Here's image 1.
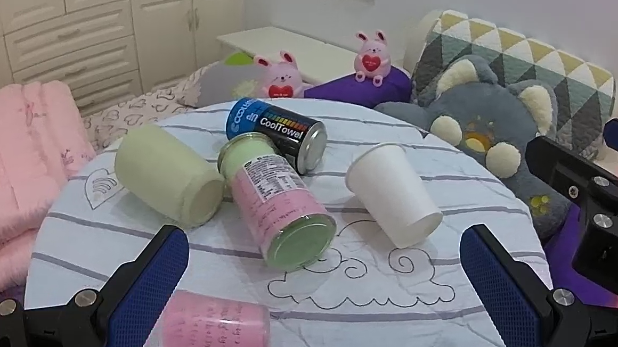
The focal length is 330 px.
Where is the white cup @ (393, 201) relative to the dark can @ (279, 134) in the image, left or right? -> right
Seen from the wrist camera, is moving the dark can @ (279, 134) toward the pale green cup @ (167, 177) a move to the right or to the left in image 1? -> left
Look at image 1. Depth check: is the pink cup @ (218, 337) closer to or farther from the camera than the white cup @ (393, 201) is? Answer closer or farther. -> closer
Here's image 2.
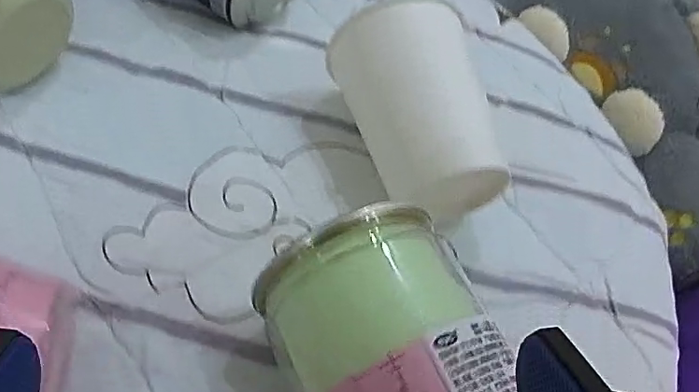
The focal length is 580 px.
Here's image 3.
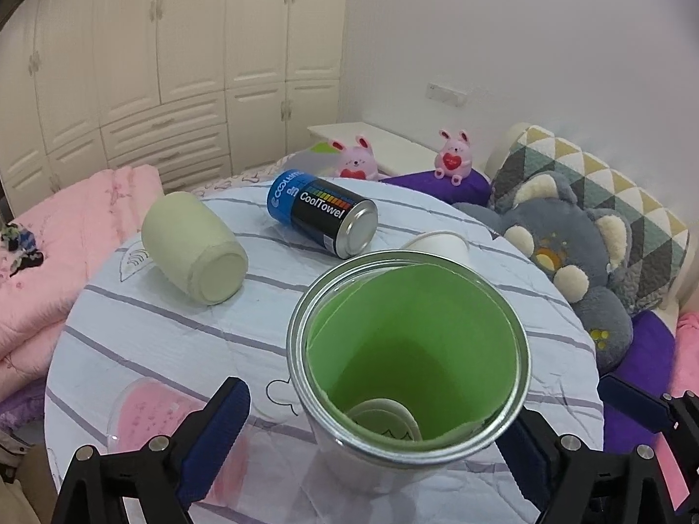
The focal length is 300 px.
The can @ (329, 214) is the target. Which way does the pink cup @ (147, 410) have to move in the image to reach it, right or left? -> right
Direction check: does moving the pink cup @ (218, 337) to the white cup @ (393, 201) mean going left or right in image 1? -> right
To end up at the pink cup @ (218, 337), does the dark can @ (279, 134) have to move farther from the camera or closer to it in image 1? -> closer
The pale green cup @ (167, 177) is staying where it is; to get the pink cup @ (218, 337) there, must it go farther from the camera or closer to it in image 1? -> farther
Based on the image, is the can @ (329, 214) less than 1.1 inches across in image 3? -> no
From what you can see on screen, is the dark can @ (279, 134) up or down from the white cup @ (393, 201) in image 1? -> up
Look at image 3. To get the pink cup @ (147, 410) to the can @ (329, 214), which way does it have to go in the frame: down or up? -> up
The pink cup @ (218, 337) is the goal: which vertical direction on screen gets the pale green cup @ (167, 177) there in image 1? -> down
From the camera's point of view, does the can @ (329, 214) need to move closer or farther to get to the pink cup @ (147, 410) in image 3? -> closer
